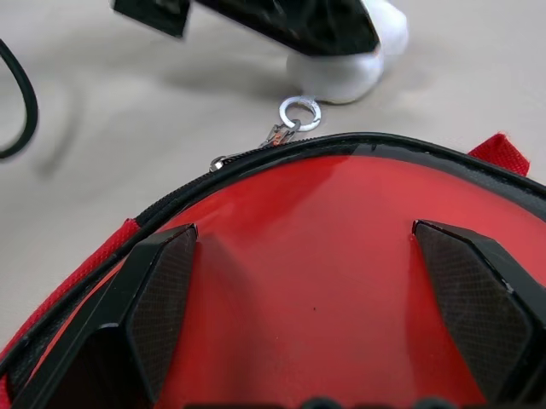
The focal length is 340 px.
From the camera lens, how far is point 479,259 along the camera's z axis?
0.07 m

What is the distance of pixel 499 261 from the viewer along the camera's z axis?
69 mm

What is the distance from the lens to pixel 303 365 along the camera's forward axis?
8.4 cm

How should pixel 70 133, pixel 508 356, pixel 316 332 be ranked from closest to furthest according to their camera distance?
pixel 508 356 < pixel 316 332 < pixel 70 133

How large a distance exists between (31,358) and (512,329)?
11.1 centimetres

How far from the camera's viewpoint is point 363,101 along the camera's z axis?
15.8 centimetres

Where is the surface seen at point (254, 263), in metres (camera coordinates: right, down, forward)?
(-0.004, 0.017, 0.099)

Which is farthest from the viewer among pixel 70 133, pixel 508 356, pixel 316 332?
pixel 70 133

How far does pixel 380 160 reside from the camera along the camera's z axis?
0.12 metres

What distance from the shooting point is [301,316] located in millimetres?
91

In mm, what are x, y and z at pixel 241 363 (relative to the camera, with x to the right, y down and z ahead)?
(-7, 40, 84)

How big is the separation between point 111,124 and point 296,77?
3.57 inches

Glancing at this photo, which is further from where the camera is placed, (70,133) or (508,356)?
(70,133)

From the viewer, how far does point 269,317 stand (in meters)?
0.09

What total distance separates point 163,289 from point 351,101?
12.4cm

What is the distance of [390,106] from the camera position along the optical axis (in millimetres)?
156

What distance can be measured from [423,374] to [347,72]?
4.74 inches

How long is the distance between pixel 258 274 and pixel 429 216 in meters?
0.06

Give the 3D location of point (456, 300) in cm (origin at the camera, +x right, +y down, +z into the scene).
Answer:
(4.5, 2.3, 7.9)

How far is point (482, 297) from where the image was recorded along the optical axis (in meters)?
0.07

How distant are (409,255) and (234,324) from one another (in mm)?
55

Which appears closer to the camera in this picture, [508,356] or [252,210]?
[508,356]

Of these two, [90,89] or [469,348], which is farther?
[90,89]
